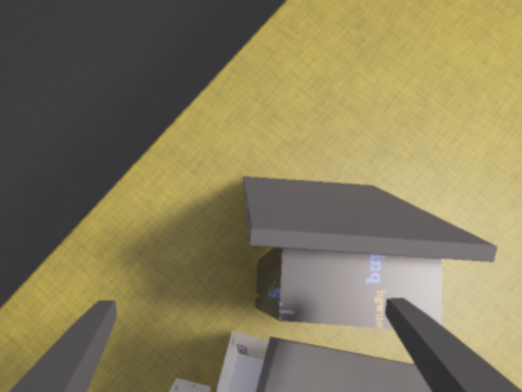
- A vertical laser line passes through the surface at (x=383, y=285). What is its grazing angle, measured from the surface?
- approx. 90 degrees
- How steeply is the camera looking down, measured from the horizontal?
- approx. 77 degrees
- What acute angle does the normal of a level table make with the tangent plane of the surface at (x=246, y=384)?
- approx. 90 degrees
